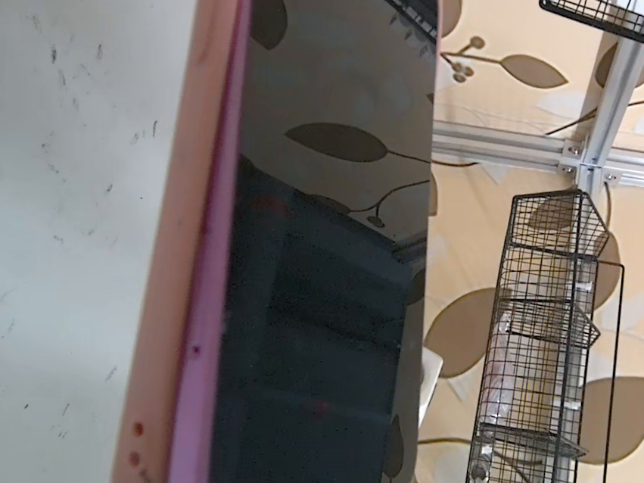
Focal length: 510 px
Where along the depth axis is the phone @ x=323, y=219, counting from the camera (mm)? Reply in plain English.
The camera is separated from the phone @ x=323, y=219 by 110 millimetres.

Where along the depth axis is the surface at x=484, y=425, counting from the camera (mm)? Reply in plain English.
The camera is separated from the surface at x=484, y=425 by 455 millimetres.

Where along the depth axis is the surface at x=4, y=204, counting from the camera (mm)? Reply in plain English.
The camera is separated from the surface at x=4, y=204 by 386 millimetres.

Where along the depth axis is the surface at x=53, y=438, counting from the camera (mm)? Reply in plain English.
The camera is separated from the surface at x=53, y=438 by 434 millimetres.

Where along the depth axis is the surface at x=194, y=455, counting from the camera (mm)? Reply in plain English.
The camera is separated from the surface at x=194, y=455 by 87 millimetres.

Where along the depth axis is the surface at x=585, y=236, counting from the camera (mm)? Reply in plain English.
The camera is separated from the surface at x=585, y=236 by 617 millimetres.

